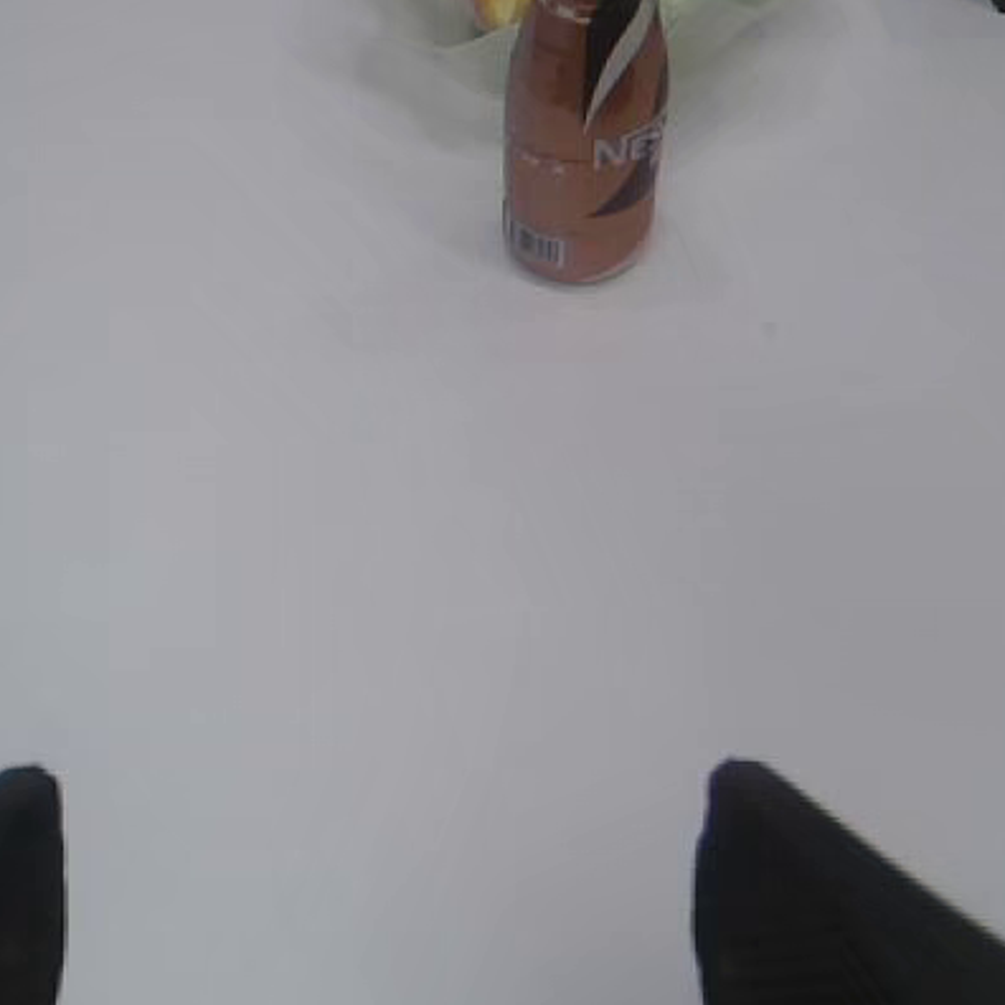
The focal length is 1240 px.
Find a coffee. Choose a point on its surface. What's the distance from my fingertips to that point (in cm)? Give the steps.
Where the fingertips would meet: at (377, 853), depth: about 12.0 cm
Coffee: at (582, 158), depth: about 43.2 cm
Ahead = object depth - fingertip depth = 43.2 - 12.0 = 31.2 cm
Right of the fingertips: about 7.6 cm
Down from the fingertips: about -15.8 cm
Distance = sqrt(ahead^2 + right^2 + down^2) = sqrt(31.2^2 + 7.6^2 + (-15.8)^2) = 35.8 cm
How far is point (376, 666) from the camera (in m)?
0.39
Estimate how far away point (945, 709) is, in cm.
36.3
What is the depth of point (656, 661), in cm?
38.1
